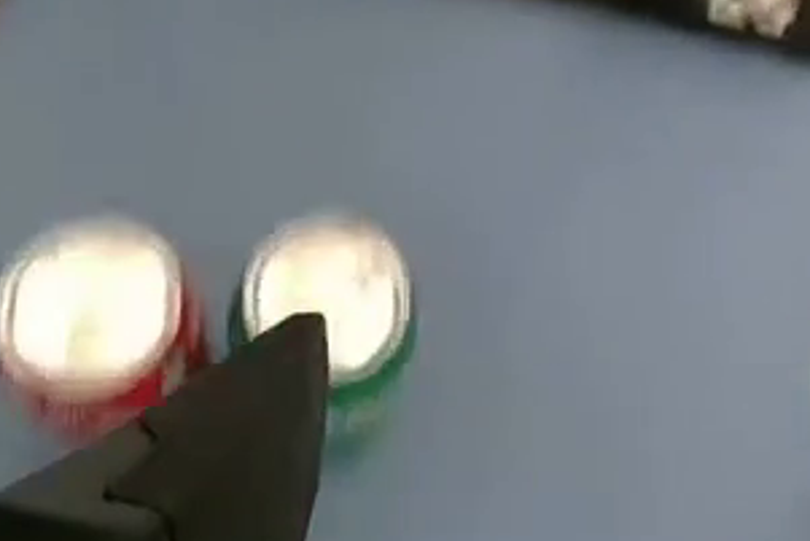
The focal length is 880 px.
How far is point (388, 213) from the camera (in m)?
0.436
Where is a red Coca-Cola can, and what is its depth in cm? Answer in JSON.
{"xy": [98, 313], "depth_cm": 25.8}
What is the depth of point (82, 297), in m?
0.259
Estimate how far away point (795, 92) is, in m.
0.534
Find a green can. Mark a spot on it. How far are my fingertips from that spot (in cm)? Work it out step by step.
Where the fingertips would meet: at (579, 356), depth ≈ 10.9 cm
Green can: at (324, 267), depth ≈ 28.5 cm
Forward = object depth - fingertip depth = 28.5 - 10.9 = 17.6 cm
Right of the fingertips ≈ -6.6 cm
Down from the fingertips ≈ 0.1 cm
Total distance = sqrt(forward^2 + right^2 + down^2) = sqrt(17.6^2 + (-6.6)^2 + 0.1^2) = 18.8 cm
